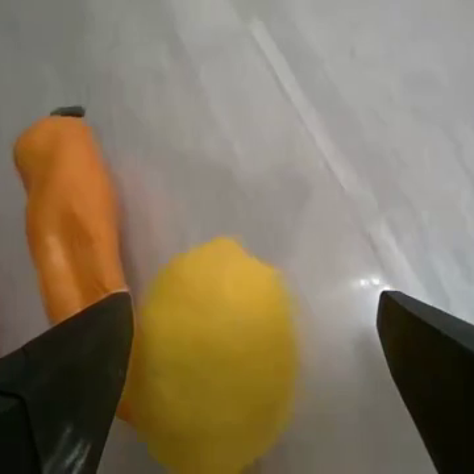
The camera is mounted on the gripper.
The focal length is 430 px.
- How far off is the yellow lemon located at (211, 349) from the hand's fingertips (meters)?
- 0.015m
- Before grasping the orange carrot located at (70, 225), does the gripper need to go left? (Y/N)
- Y
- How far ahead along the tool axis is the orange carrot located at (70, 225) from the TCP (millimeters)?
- 46mm
